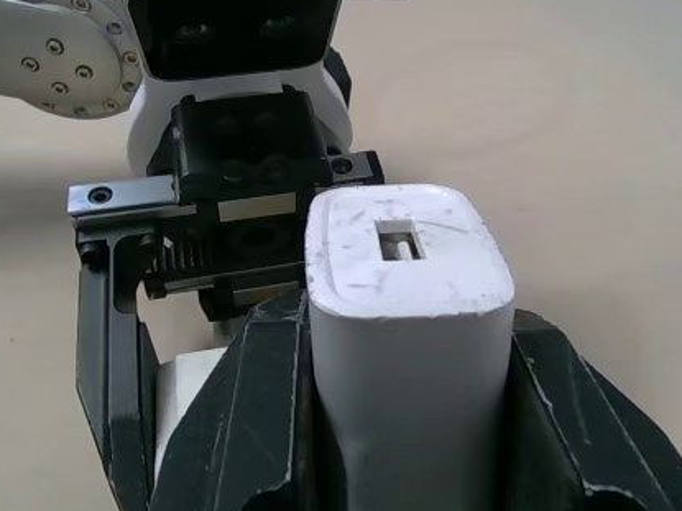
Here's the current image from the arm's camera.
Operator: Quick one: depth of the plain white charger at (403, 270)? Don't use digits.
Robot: seventy millimetres
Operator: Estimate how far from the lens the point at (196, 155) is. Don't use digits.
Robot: one hundred forty-seven millimetres
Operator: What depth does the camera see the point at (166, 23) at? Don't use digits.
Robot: one hundred twenty-two millimetres
